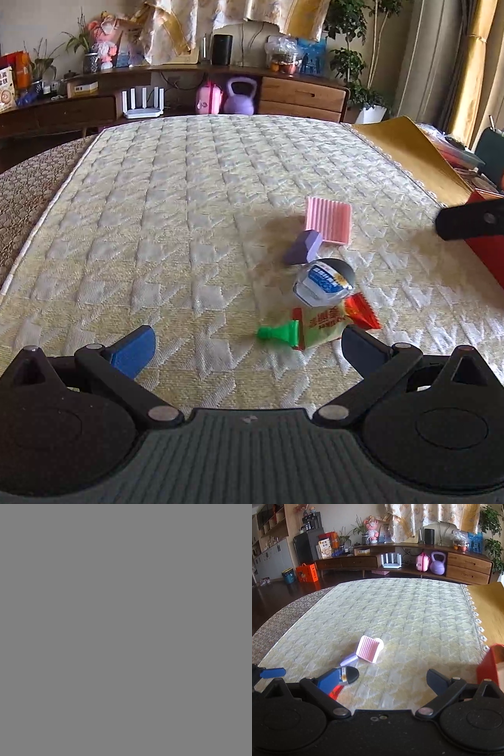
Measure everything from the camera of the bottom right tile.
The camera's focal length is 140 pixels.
nearer item, point 457,546 vs the pink ribbed block @ 369,649:
The pink ribbed block @ 369,649
nearer item, the yellow cloth @ 493,612 vs the red box @ 489,665:
The red box
nearer item, point 272,585 vs the purple block @ 349,659:
The purple block @ 349,659
